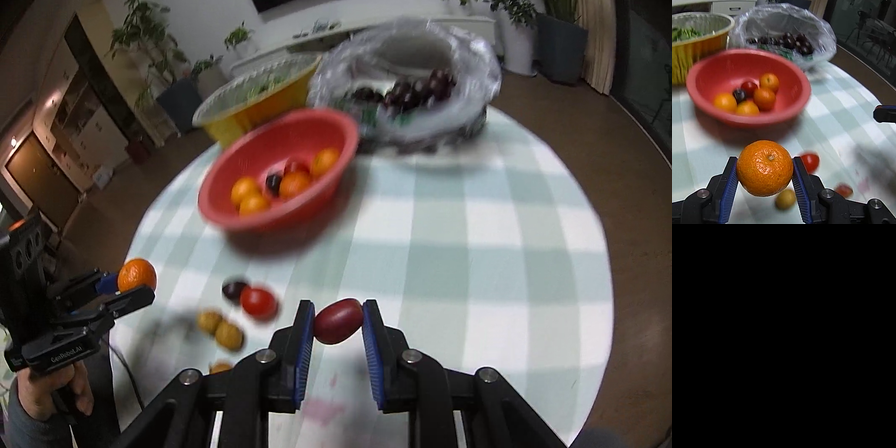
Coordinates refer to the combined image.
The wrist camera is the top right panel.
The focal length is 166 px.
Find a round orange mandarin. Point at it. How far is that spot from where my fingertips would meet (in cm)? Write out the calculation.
Where the fingertips would meet: pixel (764, 163), depth ≈ 13.1 cm
Round orange mandarin: pixel (765, 168), depth ≈ 9.7 cm
Forward = object depth − fingertip depth = 9.7 − 13.1 = -3.4 cm
Right of the fingertips ≈ 0.1 cm
Down from the fingertips ≈ -0.6 cm
Total distance = √(forward² + right² + down²) = √((-3.4)² + 0.1² + (-0.6)²) = 3.5 cm
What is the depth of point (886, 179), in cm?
22.2
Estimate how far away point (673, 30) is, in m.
0.361
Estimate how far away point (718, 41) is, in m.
0.281
